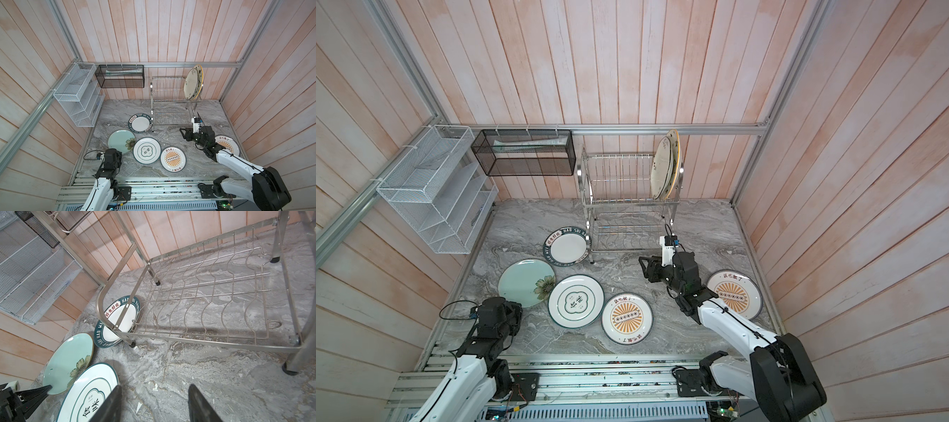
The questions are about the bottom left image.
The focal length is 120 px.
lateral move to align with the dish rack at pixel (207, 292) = Right: 133 mm.
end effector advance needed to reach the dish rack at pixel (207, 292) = 266 mm.
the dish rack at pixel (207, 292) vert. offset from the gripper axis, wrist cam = Up: 5 mm.
